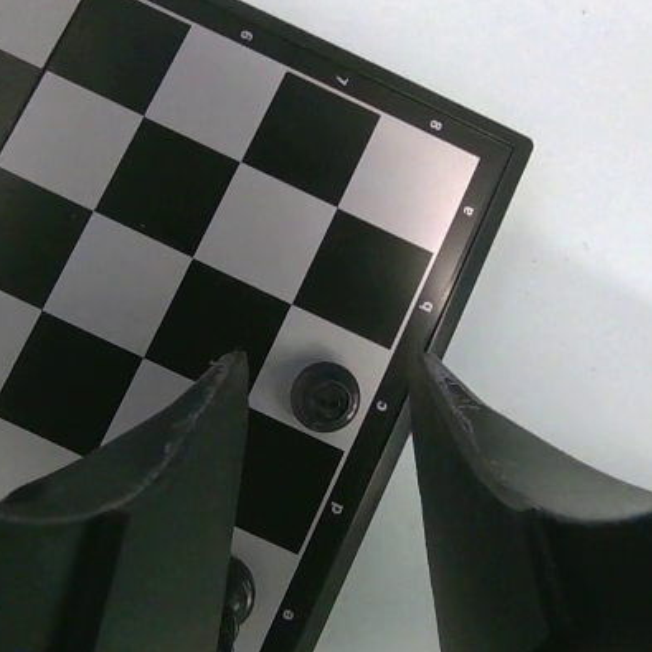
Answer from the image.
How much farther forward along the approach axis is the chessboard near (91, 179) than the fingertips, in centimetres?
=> About 5.9 centimetres.
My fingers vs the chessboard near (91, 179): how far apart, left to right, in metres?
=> 0.069 metres to the left.
